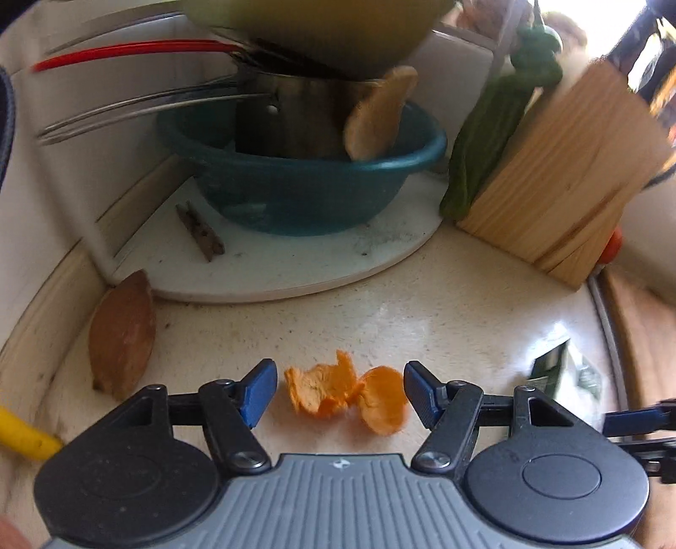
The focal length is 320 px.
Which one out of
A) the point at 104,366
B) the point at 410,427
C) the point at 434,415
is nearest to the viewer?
the point at 434,415

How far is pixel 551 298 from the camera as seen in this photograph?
0.25 metres

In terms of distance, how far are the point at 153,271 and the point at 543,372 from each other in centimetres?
26.4

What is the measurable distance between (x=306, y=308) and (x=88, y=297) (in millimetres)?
151

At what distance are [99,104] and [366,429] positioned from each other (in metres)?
0.24

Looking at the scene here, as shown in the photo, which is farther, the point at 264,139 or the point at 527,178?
the point at 527,178

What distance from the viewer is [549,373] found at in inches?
6.50

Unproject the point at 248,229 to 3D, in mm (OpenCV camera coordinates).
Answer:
(-63, -42, 212)

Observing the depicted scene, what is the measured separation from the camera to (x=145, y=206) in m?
0.20

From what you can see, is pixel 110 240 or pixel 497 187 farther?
pixel 497 187

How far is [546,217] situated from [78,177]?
343mm

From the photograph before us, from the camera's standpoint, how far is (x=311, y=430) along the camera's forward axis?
0.15 meters

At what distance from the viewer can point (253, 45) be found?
0.424 ft

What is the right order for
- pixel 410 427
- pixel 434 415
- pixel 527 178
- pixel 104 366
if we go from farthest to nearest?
pixel 527 178 → pixel 410 427 → pixel 104 366 → pixel 434 415

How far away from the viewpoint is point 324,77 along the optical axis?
15.3 cm

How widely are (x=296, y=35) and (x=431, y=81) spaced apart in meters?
0.18

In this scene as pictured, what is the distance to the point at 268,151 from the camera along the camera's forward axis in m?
0.19

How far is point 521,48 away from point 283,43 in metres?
0.20

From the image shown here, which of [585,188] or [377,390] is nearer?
[377,390]

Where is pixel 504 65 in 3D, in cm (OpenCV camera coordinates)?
(14.0, -19.0, 19.0)

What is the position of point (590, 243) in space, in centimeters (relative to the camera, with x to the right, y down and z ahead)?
(23.1, -4.3, 22.0)

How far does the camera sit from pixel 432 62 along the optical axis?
225mm

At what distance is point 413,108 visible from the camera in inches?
9.13
